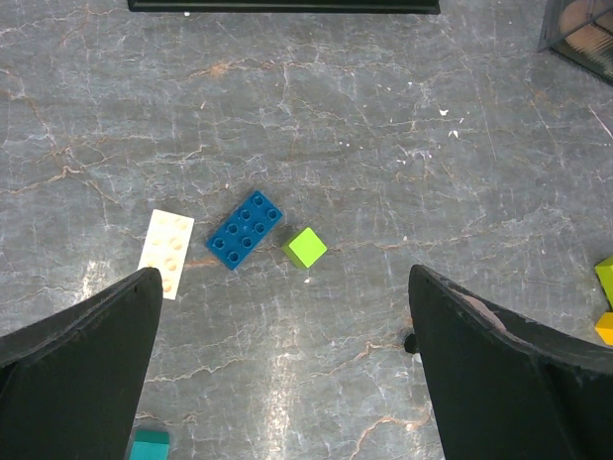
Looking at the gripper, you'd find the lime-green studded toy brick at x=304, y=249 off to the right in this shot.
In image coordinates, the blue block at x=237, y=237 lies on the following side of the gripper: left.
